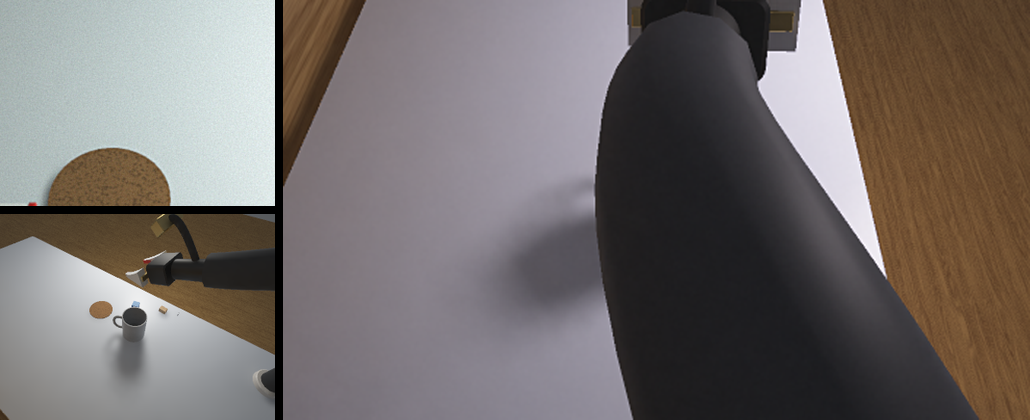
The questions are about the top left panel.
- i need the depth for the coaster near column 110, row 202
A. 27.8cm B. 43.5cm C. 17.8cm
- B
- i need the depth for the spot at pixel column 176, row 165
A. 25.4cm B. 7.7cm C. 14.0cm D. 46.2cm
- D
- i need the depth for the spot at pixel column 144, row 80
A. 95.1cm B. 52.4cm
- B
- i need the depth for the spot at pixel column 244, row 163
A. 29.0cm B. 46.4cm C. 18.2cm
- B
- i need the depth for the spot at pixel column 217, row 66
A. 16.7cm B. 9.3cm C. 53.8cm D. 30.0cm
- C
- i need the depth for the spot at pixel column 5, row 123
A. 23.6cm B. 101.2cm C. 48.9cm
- C
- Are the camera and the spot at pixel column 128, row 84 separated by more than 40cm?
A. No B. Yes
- B
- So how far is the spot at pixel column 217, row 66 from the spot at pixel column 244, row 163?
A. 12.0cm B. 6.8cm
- A
